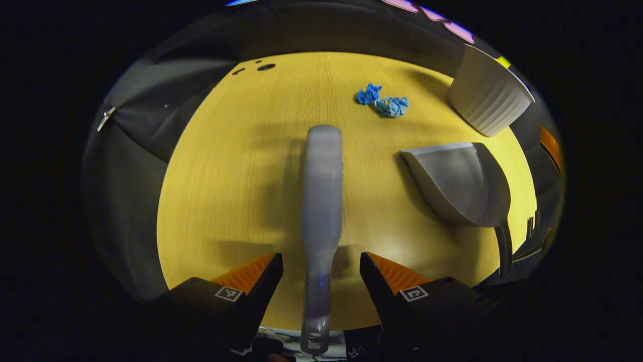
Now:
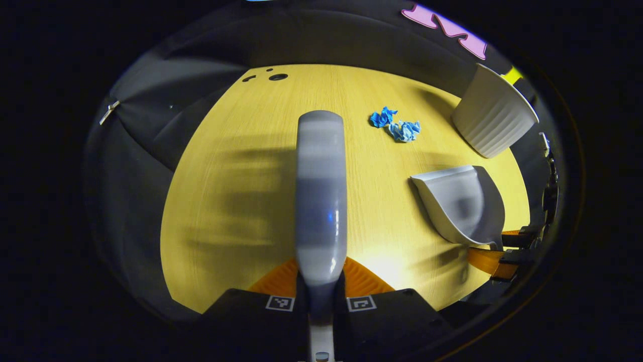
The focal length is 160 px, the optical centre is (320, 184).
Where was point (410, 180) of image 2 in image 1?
[399, 154]
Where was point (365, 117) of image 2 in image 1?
[350, 96]
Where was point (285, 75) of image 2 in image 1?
[273, 65]
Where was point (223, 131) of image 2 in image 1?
[213, 122]
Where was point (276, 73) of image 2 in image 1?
[264, 64]
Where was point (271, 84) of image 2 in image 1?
[259, 75]
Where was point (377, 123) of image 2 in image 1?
[362, 100]
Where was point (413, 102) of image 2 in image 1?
[403, 81]
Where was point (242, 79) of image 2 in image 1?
[232, 73]
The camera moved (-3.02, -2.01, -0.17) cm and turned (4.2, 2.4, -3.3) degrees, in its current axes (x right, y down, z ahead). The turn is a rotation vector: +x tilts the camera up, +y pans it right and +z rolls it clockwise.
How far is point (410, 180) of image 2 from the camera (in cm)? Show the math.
Match in image 1: (399, 154)
Lens distortion: too large to triangulate
Estimated depth ≈ 22.2 cm
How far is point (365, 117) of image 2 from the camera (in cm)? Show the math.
Match in image 1: (350, 96)
Lens distortion: too large to triangulate
Estimated depth ≈ 27.6 cm
